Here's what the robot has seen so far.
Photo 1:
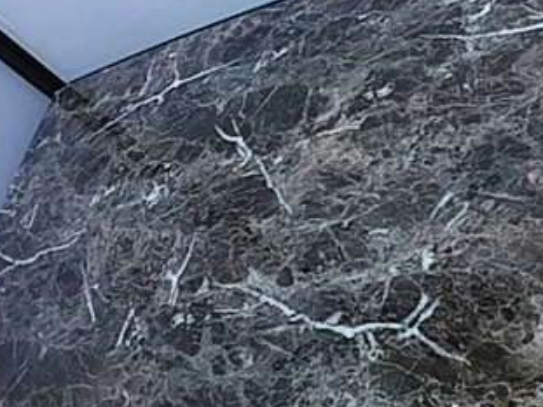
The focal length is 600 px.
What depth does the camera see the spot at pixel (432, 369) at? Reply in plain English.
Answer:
Maybe 33.9 cm.
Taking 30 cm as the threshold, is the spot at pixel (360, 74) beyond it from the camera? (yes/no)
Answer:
yes
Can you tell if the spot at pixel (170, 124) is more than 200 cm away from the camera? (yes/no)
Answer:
no
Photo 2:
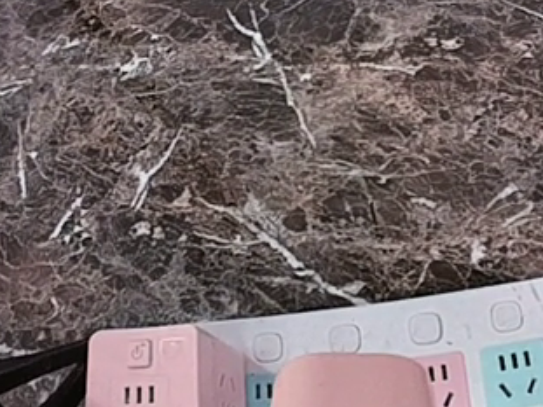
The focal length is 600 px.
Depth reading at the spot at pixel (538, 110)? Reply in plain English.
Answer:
About 36.4 cm.
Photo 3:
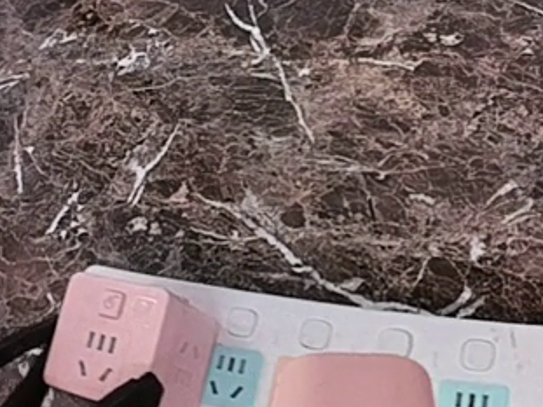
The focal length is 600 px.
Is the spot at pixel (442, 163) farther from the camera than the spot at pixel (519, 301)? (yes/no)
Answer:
yes
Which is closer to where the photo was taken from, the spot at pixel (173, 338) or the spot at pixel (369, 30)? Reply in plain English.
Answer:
The spot at pixel (173, 338) is in front.
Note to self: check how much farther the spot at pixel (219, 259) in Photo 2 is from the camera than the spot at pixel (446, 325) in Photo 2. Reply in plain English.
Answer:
I'd say 9.3 cm.
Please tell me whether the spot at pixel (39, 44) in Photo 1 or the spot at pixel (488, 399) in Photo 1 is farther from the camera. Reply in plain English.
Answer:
The farther one is the spot at pixel (39, 44) in Photo 1.
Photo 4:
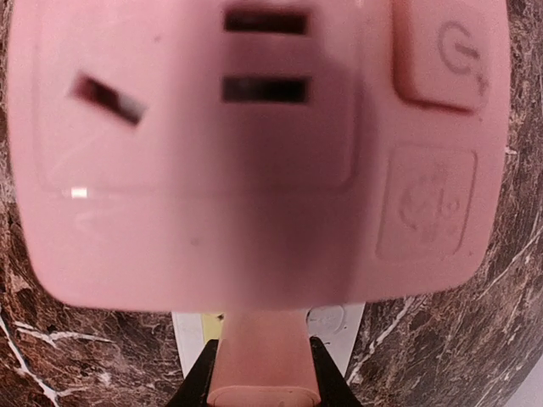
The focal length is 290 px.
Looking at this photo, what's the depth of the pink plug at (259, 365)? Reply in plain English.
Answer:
Around 6.8 cm.
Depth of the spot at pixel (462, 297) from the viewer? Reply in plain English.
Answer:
I'd estimate 16.2 cm.
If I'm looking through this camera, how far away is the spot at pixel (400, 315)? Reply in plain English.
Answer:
It's roughly 15.5 cm from the lens.
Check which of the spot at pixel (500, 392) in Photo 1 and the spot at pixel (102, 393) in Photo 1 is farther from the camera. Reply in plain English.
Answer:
It would be the spot at pixel (102, 393) in Photo 1.
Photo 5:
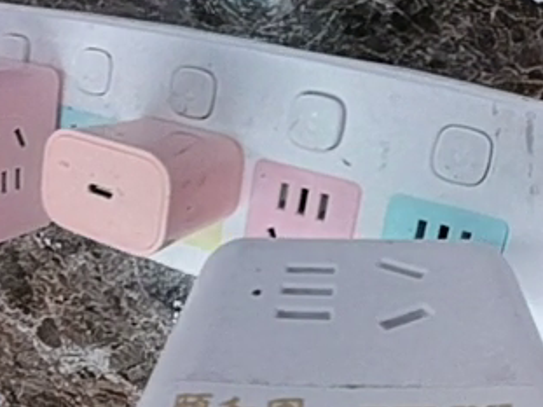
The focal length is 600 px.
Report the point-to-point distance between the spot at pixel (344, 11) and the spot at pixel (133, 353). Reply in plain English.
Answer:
Estimated: 16.9 cm.
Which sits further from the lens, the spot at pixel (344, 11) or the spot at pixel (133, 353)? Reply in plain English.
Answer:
The spot at pixel (133, 353) is the farther one.
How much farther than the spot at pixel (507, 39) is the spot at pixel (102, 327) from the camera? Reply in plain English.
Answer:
It's 9.2 cm farther away.
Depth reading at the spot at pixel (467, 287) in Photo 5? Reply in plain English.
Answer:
The depth is 9.1 cm.
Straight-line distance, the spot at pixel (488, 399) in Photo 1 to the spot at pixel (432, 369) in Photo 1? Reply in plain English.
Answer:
Approximately 4.1 cm.
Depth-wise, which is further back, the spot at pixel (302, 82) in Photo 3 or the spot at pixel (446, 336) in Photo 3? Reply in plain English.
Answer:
The spot at pixel (302, 82) in Photo 3 is deeper.
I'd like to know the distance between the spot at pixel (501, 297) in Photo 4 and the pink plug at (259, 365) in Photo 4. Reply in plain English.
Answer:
It comes to 22.2 cm.
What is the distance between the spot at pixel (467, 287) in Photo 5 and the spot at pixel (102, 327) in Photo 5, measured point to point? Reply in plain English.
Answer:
Approximately 20.6 cm.
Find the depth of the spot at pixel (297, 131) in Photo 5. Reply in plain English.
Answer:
It's 16.9 cm away.
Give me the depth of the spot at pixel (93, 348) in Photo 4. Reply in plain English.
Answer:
Somewhere near 13.5 cm.
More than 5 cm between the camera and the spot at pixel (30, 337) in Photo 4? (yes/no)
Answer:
yes
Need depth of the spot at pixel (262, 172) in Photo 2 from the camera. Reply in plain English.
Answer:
Maybe 40.5 cm.
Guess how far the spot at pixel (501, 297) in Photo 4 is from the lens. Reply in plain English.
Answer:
The camera is 17.2 cm from the spot at pixel (501, 297) in Photo 4.
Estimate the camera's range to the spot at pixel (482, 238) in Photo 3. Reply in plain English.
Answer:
33.3 cm or so.
